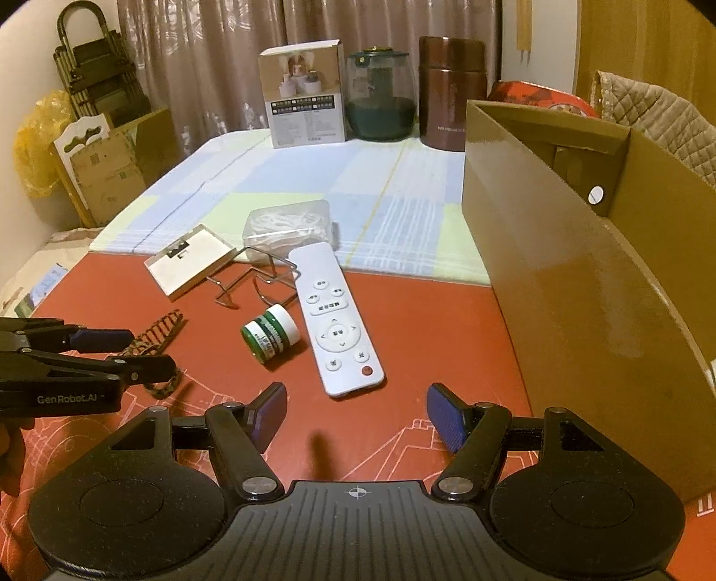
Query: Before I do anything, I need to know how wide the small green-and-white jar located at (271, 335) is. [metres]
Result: roughly 0.036 m
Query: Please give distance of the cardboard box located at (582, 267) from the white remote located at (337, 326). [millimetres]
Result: roughly 162 mm
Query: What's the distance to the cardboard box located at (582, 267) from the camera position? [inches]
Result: roughly 4.8 in
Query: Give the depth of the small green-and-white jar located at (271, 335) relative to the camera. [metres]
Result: roughly 0.218 m
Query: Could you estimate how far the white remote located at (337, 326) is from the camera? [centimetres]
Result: roughly 23.5 cm
